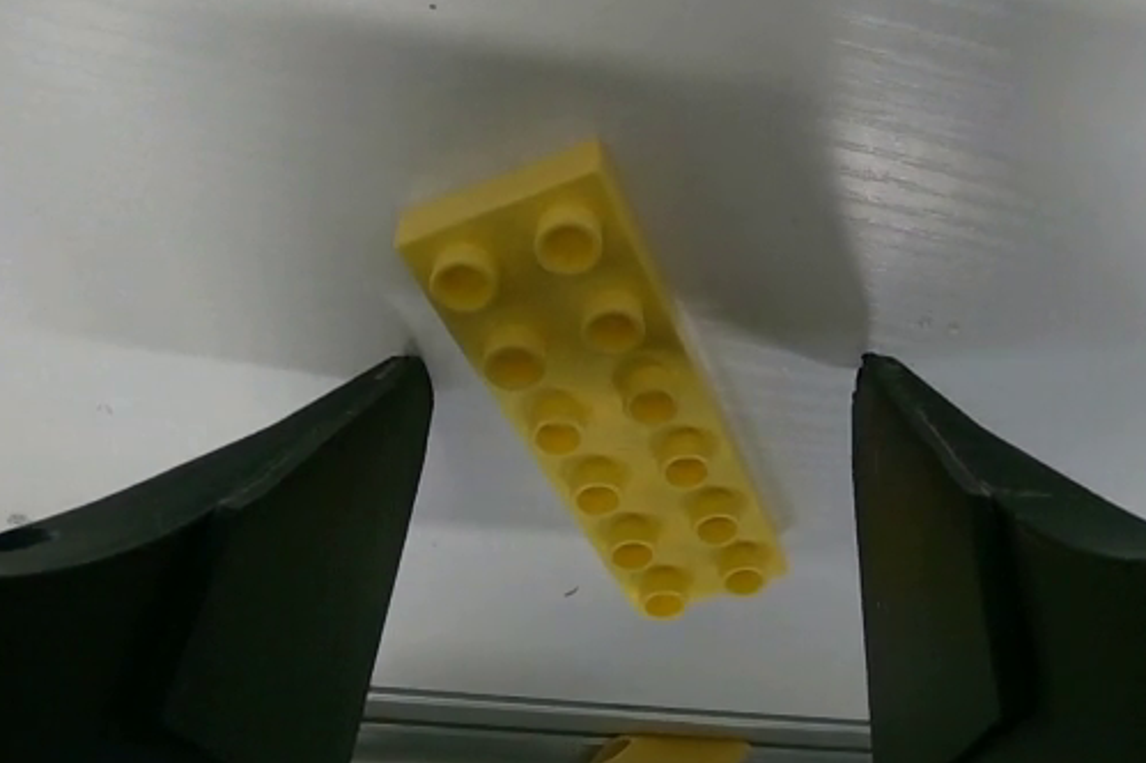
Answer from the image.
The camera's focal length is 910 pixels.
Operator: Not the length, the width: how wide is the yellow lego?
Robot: 3.0 centimetres
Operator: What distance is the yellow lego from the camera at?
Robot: 13.0 centimetres
